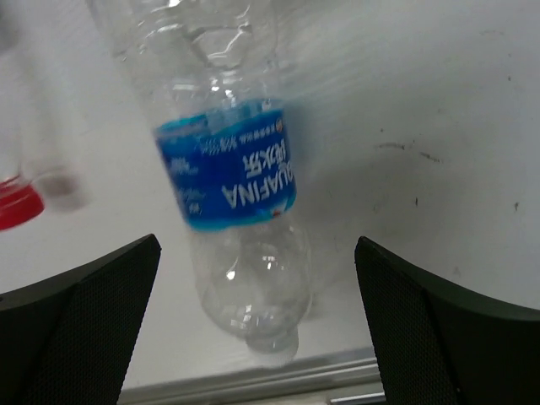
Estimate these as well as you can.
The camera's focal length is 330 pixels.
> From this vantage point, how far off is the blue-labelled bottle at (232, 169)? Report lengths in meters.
Looks like 0.126m.
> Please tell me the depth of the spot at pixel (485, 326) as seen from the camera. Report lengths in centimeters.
It's 6.0cm away.
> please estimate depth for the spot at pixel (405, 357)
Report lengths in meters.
Depth: 0.096m.
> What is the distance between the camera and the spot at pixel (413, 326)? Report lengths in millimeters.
It's roughly 90mm from the lens.
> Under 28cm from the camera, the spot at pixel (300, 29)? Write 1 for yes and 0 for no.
1
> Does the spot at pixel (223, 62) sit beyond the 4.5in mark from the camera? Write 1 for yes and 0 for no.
1
